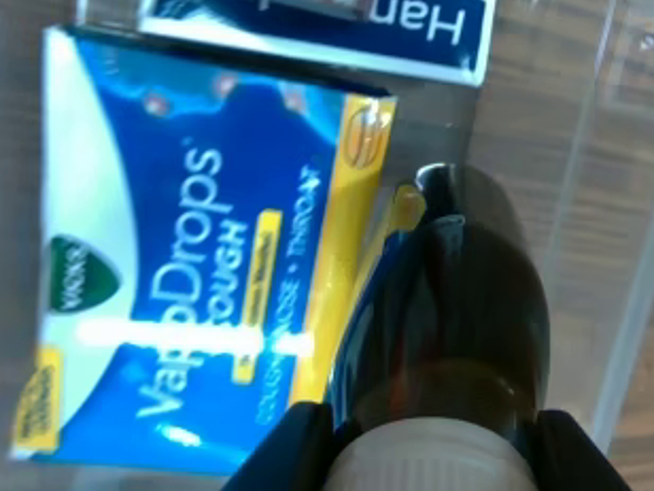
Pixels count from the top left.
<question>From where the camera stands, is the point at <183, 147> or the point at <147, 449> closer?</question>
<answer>point at <183, 147></answer>
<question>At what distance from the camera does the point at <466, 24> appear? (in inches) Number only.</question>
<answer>5.8</answer>
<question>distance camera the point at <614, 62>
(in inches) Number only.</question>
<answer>7.8</answer>
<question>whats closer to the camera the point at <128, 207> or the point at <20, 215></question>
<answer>point at <128, 207></answer>
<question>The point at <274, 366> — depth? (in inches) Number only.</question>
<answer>7.3</answer>
